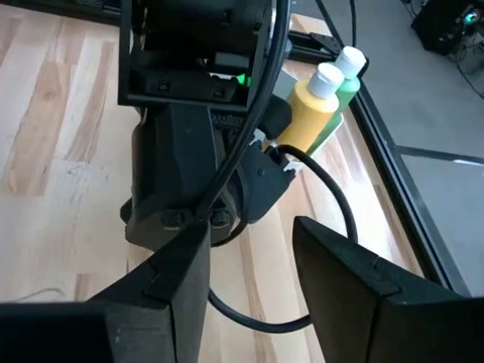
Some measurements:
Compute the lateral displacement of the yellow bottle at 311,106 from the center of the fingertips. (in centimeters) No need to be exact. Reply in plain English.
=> Probably 7cm to the right.
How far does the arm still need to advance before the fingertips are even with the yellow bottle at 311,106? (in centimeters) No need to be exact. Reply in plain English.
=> Roughly 22cm.
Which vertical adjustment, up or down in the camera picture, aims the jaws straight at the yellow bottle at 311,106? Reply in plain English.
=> It's up.
